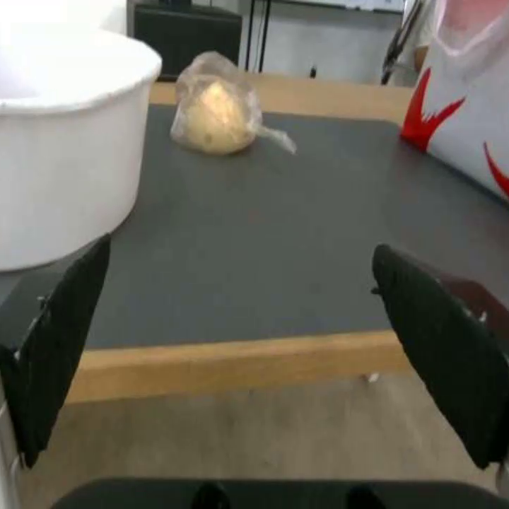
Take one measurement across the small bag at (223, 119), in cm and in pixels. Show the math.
Actual size ≈ 9.8 cm
Edge pixels: (188, 146), (256, 96)
Size in pixels = √((256 - 188)² + (146 - 96)²) = 84 px
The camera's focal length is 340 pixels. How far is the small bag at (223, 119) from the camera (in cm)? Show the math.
Depth = focal length · actual size / size in pixels = 340 · 9.8 / 84 = 39.7 cm
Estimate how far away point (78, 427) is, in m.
0.99
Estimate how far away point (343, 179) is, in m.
0.41
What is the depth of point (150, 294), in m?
0.24
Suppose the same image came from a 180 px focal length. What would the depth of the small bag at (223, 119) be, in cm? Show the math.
Depth = focal length · actual size / size in pixels = 180 · 9.8 / 84 = 21.0 cm
